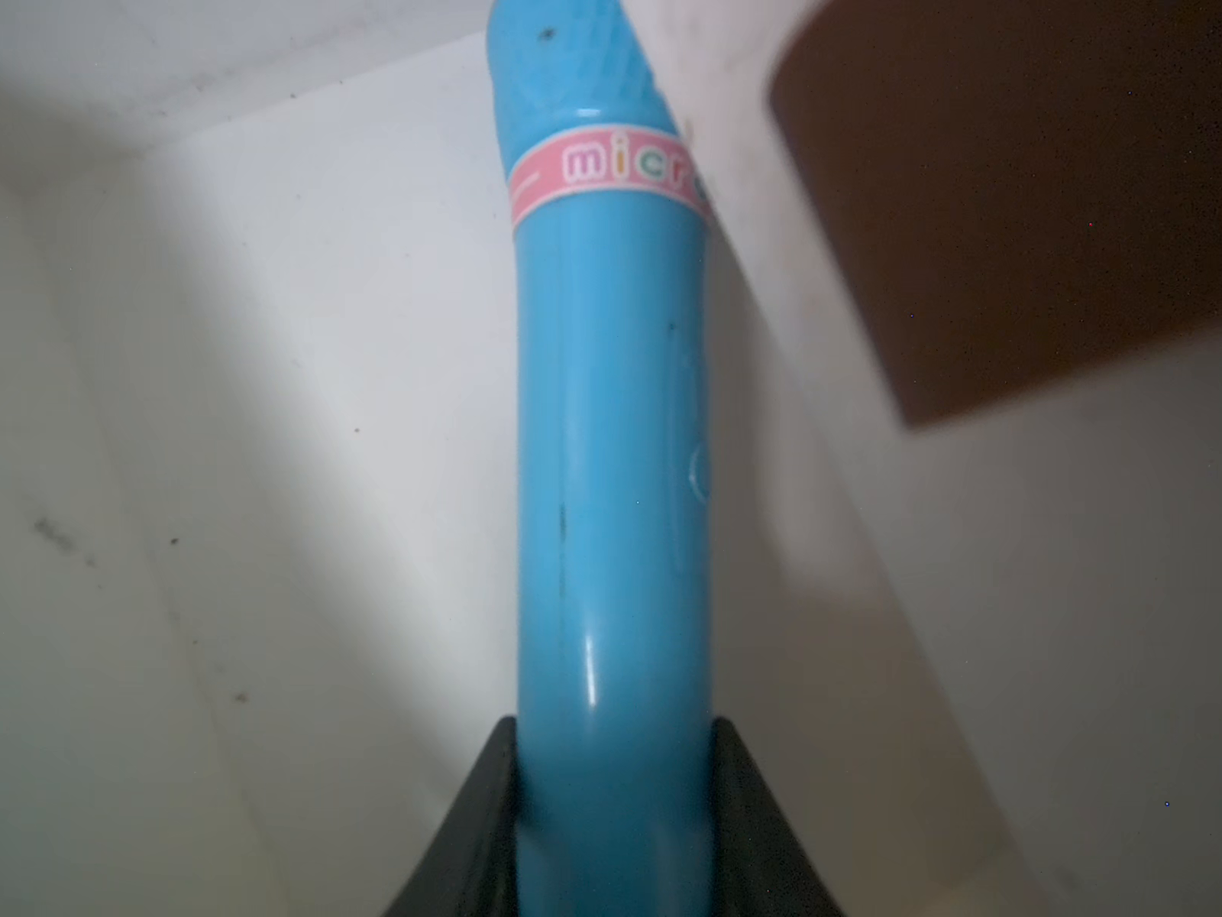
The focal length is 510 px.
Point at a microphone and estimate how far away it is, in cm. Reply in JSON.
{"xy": [612, 475], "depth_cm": 7.6}
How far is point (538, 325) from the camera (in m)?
0.081
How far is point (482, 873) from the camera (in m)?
0.064
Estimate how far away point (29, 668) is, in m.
0.113
